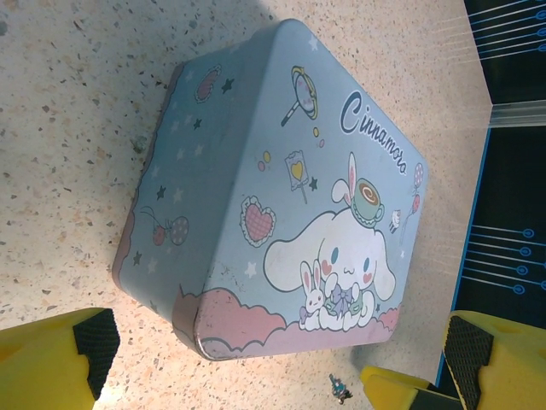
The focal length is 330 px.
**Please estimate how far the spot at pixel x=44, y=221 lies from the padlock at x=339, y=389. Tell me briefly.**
approx 12.4 inches

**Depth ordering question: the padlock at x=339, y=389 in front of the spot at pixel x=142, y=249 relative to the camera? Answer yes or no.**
no

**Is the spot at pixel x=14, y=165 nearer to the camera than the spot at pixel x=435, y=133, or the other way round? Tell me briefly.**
The spot at pixel x=14, y=165 sits closer.

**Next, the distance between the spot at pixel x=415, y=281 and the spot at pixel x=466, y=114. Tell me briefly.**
I'd say 12.2 inches.

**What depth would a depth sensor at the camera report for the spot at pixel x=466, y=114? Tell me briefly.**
22.2 inches from the camera.

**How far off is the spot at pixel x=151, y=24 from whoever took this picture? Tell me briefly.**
It's about 6.3 inches away.

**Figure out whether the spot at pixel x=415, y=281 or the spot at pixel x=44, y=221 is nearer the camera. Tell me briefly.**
The spot at pixel x=44, y=221 is nearer the lens.

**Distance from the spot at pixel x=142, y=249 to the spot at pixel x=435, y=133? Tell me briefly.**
That's roughly 17.4 inches.

